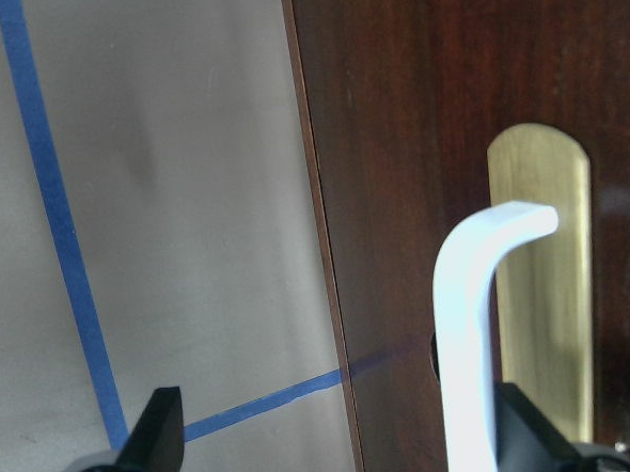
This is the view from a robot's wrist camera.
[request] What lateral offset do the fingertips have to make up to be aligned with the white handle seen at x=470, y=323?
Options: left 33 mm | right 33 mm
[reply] right 33 mm
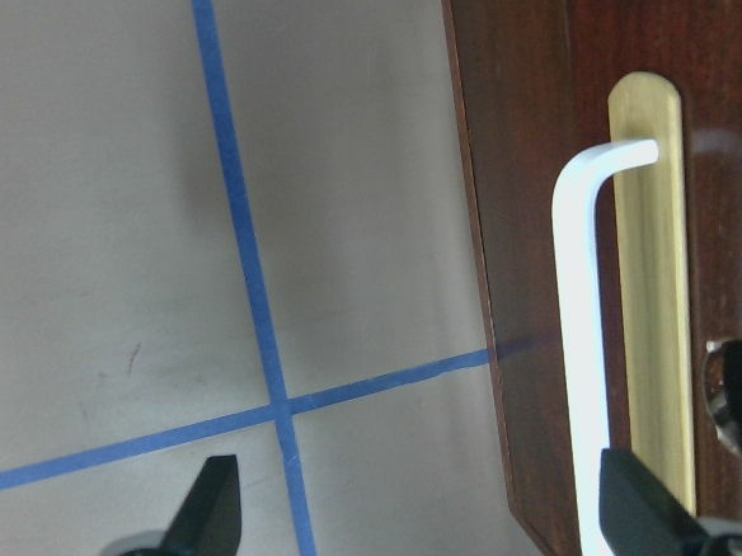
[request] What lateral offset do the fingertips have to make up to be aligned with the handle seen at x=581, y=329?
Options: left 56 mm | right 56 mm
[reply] right 56 mm
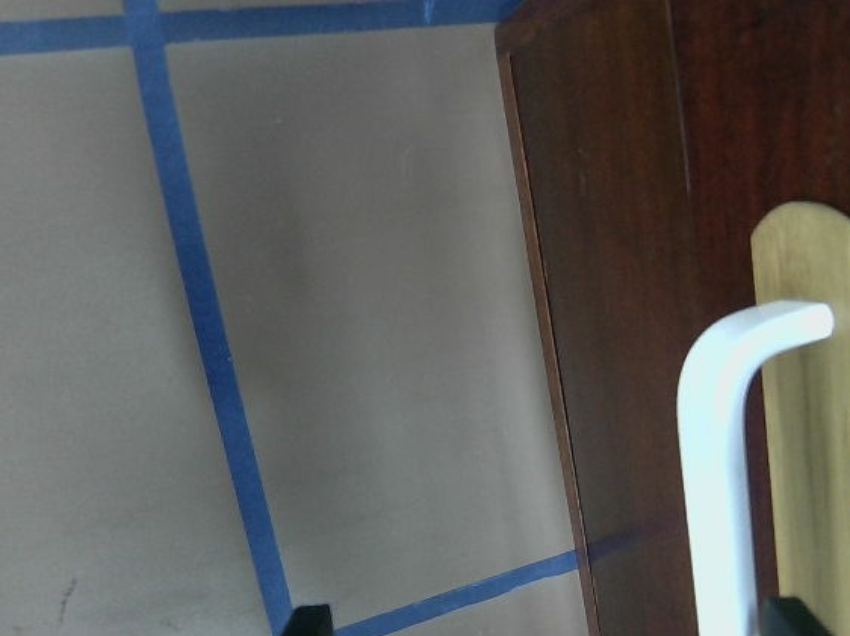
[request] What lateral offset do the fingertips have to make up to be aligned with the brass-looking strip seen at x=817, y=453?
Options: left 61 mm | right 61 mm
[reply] right 61 mm
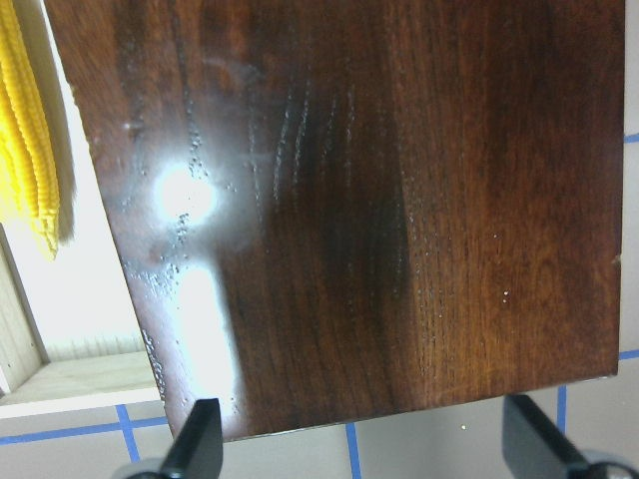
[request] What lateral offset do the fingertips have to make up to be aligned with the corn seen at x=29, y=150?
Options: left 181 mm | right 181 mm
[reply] left 181 mm
